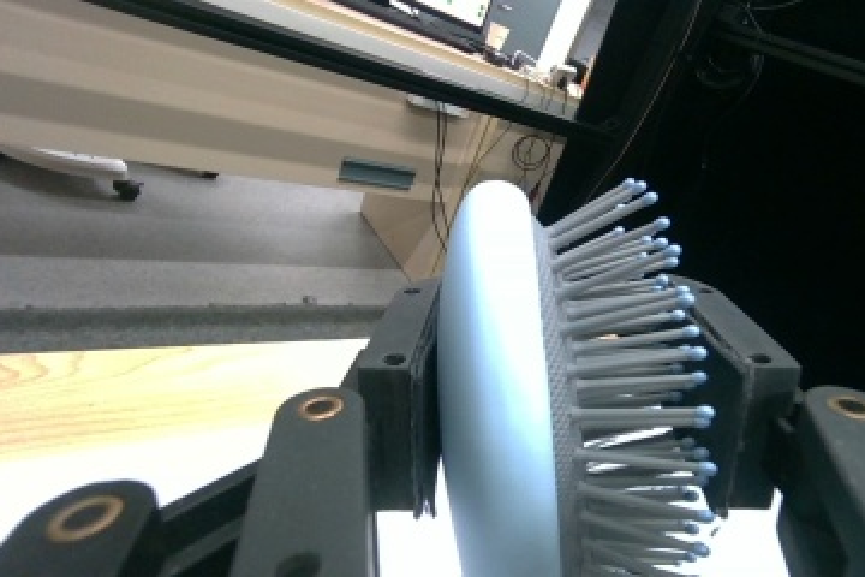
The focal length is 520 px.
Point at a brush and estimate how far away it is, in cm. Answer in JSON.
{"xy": [558, 501], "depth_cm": 7.0}
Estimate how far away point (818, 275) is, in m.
1.109
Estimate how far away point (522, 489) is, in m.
0.069
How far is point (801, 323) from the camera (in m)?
1.135
